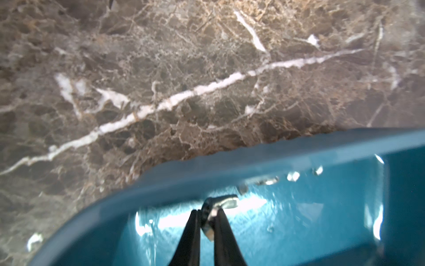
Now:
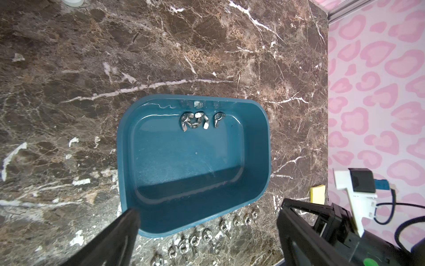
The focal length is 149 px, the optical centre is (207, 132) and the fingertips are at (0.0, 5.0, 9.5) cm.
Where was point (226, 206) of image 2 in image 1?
out of view
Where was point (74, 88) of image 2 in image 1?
[12, 143]
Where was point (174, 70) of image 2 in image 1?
[212, 54]
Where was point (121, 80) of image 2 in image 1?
[98, 107]
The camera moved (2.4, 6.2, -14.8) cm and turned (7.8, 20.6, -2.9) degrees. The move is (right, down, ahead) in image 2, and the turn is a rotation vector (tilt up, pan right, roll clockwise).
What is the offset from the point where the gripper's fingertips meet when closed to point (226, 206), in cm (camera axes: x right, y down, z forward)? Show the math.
In image 1: out of view, so can't triangulate
Depth by eye: about 23.4 cm
Right of the camera: about 3.1 cm
Down from the camera: about 10.8 cm
Offset = (right, down, depth) - fingertips = (3.1, 10.8, 23.4) - (0.0, 5.0, 9.5) = (3.1, 5.8, 13.9) cm
Between the fingers? no
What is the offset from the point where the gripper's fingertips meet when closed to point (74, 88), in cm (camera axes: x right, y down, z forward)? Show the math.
In image 1: (12, 143)
Lens distortion: small
Corrected for the turn = (12, 143) rotated by (-7.8, -20.6, 2.9) degrees = (-302, 164)
Disparity in x = -302 - 74 = -376 px
Pixels from centre = -302 - 207 = -509 px
Depth = (focal length * move right - pixels from centre * move ahead) / disparity = (149 * 2.4 - (-509) * (-14.8)) / (-376) = (357.6 - 7533.2) / (-376) = -7175.6 / (-376) = 19.1 cm
Right of the camera: about -17.1 cm
Down from the camera: about -5.3 cm
Offset = (right, down, depth) - fingertips = (-17.1, -5.3, 19.1) - (0.0, 5.0, 9.5) = (-17.1, -10.3, 9.6) cm
Between the fingers? no
